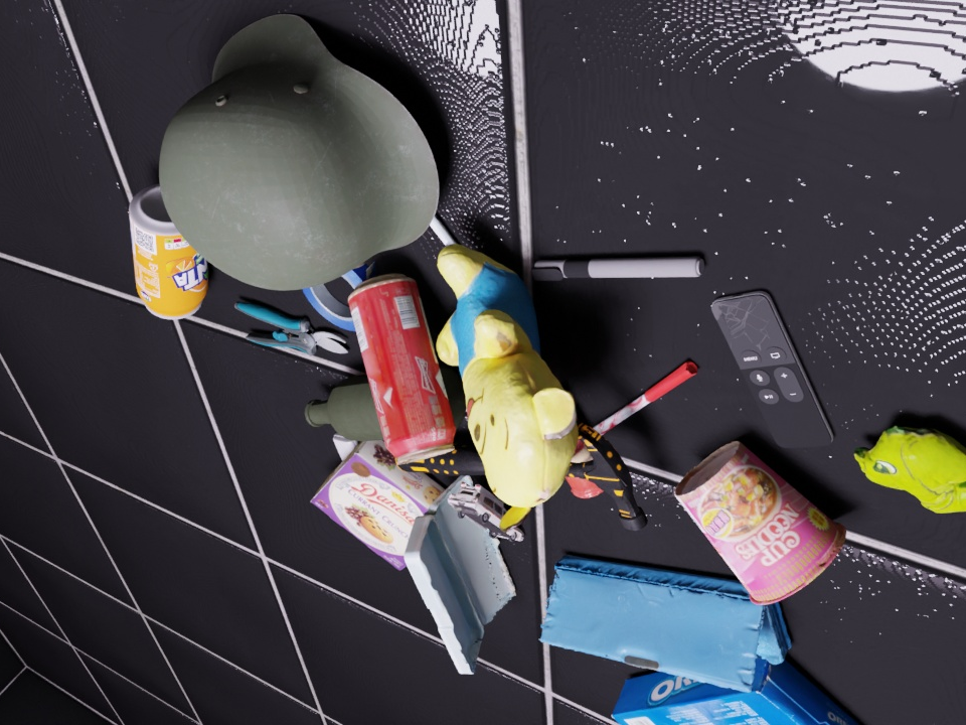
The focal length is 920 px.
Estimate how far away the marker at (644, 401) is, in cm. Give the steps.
Edges: (598, 433), (696, 363)
Actual size parallel to the image plane ≈ 10.5 cm
Size in the image = sqrt((696 - 598)^2 + (433 - 363)^2) = 120 px
Depth = focal length * actual size / size in the image = 920 * 10.5 / 120 = 80.5 cm
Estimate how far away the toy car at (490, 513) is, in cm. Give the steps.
Edges: (458, 485), (521, 541)
Actual size parallel to the image plane ≈ 9.2 cm
Size in the image = sqrt((521 - 458)^2 + (541 - 485)^2) = 84 px
Depth = focal length * actual size / size in the image = 920 * 9.2 / 84 = 100.8 cm
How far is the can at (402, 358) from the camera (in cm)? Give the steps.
Edges: (378, 277), (426, 459)
Actual size parallel to the image plane ≈ 17.4 cm
Size in the image = sqrt((426 - 378)^2 + (459 - 277)^2) = 188 px
Depth = focal length * actual size / size in the image = 920 * 17.4 / 188 = 85.1 cm
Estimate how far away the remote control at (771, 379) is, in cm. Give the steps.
Edges: (736, 294), (807, 448)
Actual size parallel to the image plane ≈ 13.1 cm
Size in the image = sqrt((807 - 736)^2 + (448 - 294)^2) = 170 px
Depth = focal length * actual size / size in the image = 920 * 13.1 / 170 = 70.9 cm
